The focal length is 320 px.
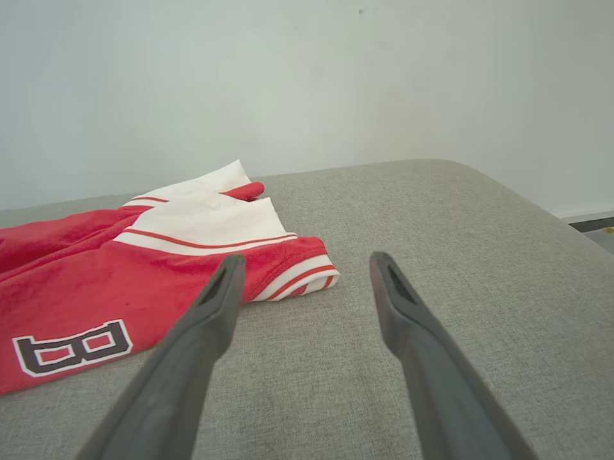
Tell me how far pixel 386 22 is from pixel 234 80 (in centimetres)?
27.5

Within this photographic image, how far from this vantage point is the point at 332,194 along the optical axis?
1.216ft

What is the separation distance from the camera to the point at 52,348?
0.191 m

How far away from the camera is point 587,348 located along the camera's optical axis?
179 mm

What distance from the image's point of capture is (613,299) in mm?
211

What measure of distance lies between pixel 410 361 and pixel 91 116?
658 mm

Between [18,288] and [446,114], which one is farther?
[446,114]

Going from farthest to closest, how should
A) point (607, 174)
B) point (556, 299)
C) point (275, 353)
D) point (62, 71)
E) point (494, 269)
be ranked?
point (607, 174), point (62, 71), point (494, 269), point (556, 299), point (275, 353)

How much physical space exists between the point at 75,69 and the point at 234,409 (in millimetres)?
601

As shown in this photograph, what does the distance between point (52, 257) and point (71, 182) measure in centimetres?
42.6

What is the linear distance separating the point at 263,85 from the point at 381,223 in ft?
1.262

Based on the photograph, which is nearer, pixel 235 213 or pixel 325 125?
pixel 235 213

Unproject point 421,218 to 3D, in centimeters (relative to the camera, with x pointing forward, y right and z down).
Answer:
(31.2, 11.5, -1.1)

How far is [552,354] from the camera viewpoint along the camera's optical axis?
17.8 cm

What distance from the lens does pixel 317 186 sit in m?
0.397

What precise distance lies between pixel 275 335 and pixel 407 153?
55.0 centimetres

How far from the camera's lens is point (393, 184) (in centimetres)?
39.2

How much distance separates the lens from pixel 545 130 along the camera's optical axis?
2.155 ft

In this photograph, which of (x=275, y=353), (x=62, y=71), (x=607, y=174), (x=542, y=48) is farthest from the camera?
(x=607, y=174)

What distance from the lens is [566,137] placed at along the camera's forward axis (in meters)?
0.671

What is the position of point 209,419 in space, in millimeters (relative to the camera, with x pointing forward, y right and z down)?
(162, -53, 102)

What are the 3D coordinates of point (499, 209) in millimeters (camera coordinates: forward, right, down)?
(330, 207, -22)

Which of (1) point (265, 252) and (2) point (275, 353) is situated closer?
(2) point (275, 353)
